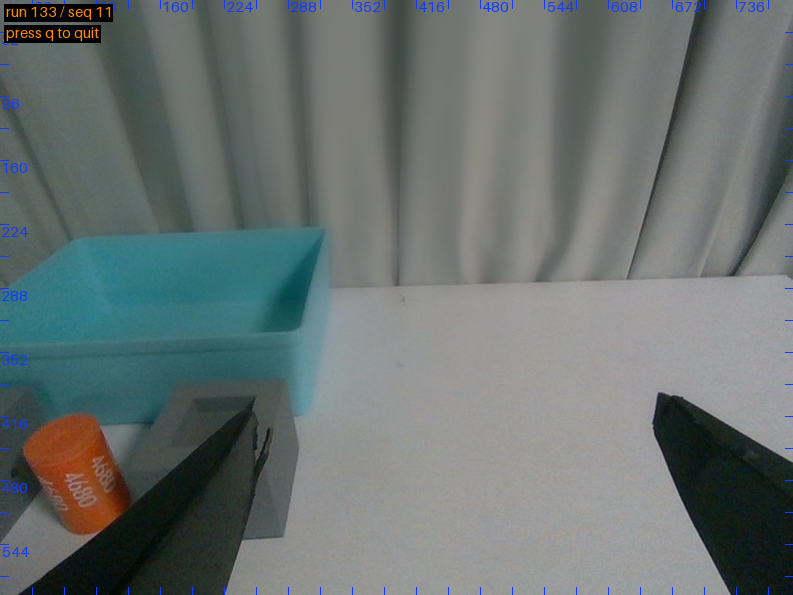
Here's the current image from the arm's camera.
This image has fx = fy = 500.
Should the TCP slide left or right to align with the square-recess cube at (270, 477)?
Left.

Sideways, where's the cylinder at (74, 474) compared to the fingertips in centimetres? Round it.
Left by 23 centimeters.

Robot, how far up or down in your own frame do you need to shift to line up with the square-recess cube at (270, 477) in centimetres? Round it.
Down by 20 centimeters.

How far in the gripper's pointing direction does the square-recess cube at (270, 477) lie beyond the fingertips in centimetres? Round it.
Approx. 15 centimeters.

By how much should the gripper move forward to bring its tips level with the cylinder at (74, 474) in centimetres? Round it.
Approx. 16 centimeters.

